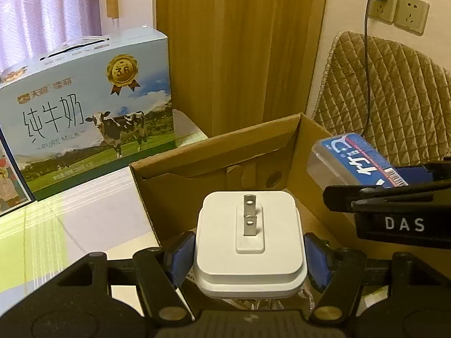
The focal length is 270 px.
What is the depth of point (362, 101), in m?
0.629
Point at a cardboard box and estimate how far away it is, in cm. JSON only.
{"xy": [85, 109], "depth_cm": 31.4}
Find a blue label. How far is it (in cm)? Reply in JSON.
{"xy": [350, 149], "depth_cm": 19.8}
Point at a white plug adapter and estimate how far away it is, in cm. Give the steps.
Pixel: (249, 244)
Endpoints: (195, 245), (303, 244)
Size in pixels = sqrt((303 - 195)^2 + (245 - 244)^2) = 108 px
Real size ≈ 5.5 cm
Distance = focal length * real size / size in pixels = 270 * 5.5 / 108 = 13.8 cm
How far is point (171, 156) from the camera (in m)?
0.245
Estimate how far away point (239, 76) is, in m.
0.628
